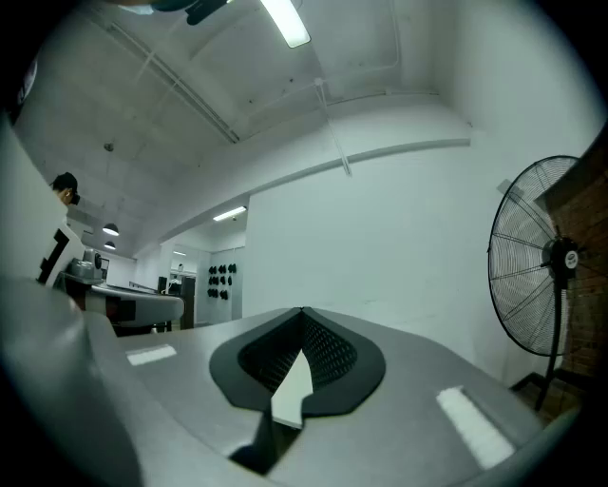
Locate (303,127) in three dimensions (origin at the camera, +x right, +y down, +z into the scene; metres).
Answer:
(-0.015, -1.311, 1.443)

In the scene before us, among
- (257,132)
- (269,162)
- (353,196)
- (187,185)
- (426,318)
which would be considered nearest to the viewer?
(426,318)

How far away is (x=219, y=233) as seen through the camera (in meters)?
3.928

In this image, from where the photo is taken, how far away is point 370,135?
105.3cm

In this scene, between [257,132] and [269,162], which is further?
[257,132]

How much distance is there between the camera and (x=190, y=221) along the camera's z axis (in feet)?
6.353

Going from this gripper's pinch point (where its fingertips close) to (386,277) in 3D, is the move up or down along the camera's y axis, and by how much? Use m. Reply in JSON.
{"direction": "down", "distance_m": 0.172}

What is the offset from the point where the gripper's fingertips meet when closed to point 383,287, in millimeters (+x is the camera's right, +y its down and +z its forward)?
(471, 232, 659)

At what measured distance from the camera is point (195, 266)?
3.926m

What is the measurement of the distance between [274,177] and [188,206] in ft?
5.988

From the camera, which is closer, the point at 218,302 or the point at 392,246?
the point at 392,246

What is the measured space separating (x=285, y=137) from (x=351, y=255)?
1.552 meters

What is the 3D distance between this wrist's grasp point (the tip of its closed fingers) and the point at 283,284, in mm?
964

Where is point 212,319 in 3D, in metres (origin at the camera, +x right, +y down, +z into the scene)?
(-2.647, 2.280, 3.395)

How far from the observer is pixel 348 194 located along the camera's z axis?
3.397 feet

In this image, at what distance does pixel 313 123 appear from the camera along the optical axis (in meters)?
1.410

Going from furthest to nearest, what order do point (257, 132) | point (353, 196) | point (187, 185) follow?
1. point (187, 185)
2. point (257, 132)
3. point (353, 196)

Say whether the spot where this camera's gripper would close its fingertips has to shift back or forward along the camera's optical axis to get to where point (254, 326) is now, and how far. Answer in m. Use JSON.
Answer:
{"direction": "back", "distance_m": 0.029}

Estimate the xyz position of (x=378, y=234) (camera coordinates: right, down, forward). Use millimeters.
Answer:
(476, -33, 868)

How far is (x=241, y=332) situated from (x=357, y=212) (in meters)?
1.013

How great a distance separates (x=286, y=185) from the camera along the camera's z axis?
51.47 inches

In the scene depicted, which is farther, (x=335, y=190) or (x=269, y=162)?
(x=269, y=162)

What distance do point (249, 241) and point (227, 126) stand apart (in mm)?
1905

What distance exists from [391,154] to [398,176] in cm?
24.4

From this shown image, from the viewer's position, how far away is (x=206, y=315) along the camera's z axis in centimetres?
360.0

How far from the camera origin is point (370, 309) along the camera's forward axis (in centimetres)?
75.4

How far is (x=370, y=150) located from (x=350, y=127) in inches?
16.16
